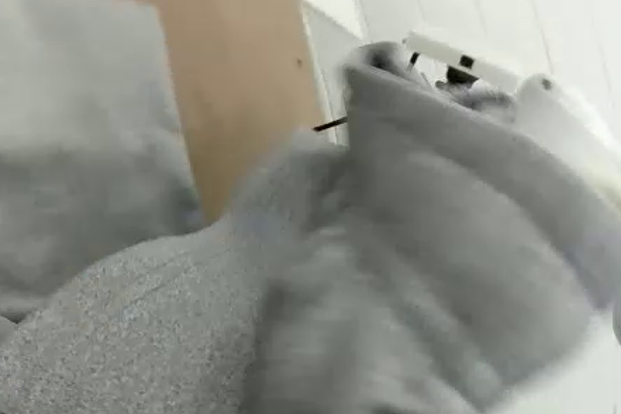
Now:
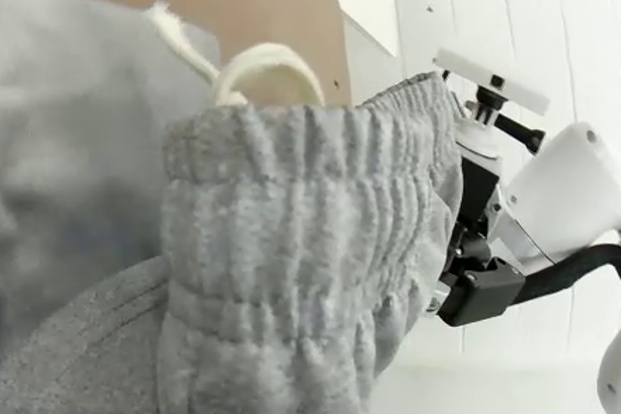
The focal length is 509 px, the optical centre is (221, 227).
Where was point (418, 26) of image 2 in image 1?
[383, 12]
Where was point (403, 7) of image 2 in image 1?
out of view
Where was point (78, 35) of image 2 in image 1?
[14, 8]
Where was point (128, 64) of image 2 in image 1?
[68, 34]
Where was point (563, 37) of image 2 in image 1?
out of view
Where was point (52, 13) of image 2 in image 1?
out of view
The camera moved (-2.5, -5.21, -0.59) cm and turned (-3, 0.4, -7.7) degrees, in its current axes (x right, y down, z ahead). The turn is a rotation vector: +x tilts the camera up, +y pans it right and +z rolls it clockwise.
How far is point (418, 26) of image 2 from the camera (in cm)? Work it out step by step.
Match in image 1: (383, 12)
Lens distortion: too large to triangulate
Estimated depth ≈ 146.1 cm
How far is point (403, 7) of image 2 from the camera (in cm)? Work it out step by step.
Match in image 1: out of view, so can't triangulate
Estimated depth ≈ 146.5 cm
